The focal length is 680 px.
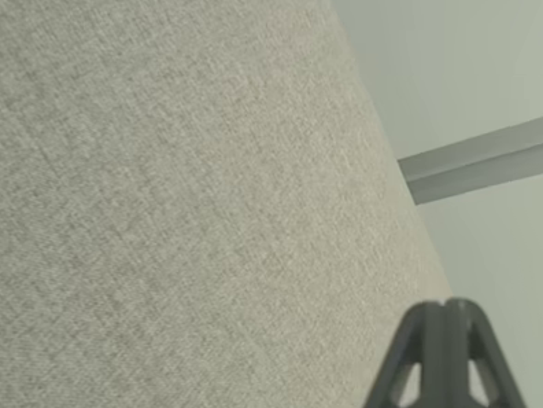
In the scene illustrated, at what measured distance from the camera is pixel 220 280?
9.30 inches

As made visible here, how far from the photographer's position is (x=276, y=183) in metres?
0.28

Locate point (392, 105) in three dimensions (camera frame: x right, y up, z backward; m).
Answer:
(0.139, 0.114, -0.761)

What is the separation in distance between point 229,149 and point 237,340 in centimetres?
7.2

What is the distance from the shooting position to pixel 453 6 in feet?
2.27

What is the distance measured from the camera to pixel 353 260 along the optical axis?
0.33 metres

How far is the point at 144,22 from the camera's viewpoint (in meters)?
0.24

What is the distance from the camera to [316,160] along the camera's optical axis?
32.0 centimetres

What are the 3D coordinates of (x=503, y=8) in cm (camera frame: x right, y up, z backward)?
(23.7, 20.2, -67.2)

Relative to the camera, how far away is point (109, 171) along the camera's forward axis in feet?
0.69

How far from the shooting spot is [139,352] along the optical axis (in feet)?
0.66

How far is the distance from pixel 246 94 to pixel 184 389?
4.95 inches

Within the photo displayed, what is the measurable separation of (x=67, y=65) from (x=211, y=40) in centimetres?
7.6

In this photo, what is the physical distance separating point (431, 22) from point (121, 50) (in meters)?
0.55

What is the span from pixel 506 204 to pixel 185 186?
0.62 meters

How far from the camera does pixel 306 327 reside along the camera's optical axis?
274 mm

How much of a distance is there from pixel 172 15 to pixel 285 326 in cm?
11.9

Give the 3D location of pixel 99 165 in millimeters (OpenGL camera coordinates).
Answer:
(-47, 10, -207)
